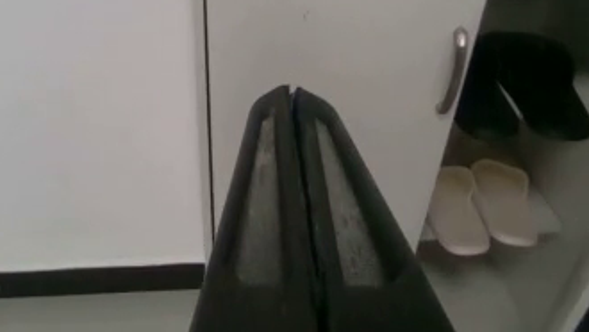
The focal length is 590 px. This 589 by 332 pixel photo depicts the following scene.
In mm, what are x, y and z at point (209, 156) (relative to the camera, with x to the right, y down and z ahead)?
(-79, -10, 533)

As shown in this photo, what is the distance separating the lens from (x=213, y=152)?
20.99 inches

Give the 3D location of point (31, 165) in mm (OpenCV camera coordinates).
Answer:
(-408, -1, 875)

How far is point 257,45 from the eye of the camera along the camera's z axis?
1.548 feet

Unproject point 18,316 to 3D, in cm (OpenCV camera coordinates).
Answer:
(-50.0, 27.3, 103.6)

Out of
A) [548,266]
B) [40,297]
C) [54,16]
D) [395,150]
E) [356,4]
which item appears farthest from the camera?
[40,297]

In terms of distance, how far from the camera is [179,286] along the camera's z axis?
43.23 inches

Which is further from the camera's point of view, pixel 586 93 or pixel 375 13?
pixel 586 93

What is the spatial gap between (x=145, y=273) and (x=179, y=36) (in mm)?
495

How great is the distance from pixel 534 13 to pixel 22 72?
71.6 centimetres

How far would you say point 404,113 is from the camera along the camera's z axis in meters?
0.557

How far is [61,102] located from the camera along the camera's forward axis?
0.810 meters

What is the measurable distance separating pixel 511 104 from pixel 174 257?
2.116 ft

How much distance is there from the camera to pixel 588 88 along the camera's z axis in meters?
0.735

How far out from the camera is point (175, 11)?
748 mm

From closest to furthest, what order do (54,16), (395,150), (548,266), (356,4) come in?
(356,4) → (395,150) → (54,16) → (548,266)

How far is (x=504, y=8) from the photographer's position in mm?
820

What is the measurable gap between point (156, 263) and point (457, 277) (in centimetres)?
52.7

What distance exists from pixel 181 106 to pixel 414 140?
1.270ft

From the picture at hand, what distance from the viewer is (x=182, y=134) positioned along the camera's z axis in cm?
87.4

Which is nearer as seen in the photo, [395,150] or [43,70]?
[395,150]

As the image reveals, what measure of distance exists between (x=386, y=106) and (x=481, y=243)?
315 mm

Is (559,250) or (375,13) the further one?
(559,250)
